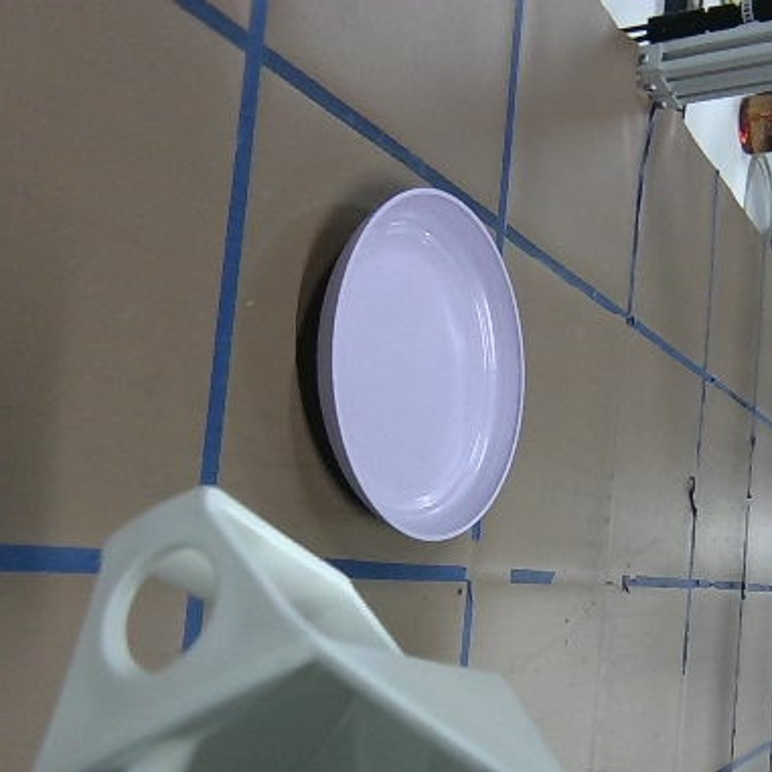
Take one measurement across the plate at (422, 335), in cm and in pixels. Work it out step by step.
Physical size ≈ 19.2 cm
Edge pixels: (421, 189), (421, 537)
Size in the image = 537 − 189 = 348 px
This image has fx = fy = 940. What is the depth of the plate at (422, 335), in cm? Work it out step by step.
Depth = focal length × physical size ÷ size in the image = 940 × 19.2 ÷ 348 = 51.9 cm
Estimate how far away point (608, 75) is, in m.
0.789
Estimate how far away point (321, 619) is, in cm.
16.4
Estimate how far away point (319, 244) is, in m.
0.476
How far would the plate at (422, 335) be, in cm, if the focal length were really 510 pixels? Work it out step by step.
Depth = focal length × physical size ÷ size in the image = 510 × 19.2 ÷ 348 = 28.1 cm
